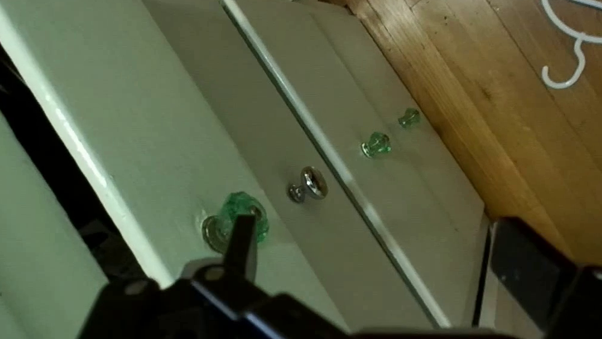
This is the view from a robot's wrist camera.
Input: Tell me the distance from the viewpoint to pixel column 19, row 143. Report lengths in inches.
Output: 10.2
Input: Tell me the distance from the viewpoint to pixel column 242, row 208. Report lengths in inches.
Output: 9.9
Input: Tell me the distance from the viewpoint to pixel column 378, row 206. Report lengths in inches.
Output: 19.4
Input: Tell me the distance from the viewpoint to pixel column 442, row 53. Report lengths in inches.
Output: 34.8
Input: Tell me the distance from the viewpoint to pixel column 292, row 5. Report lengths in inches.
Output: 24.7
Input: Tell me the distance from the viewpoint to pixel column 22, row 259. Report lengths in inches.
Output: 7.8
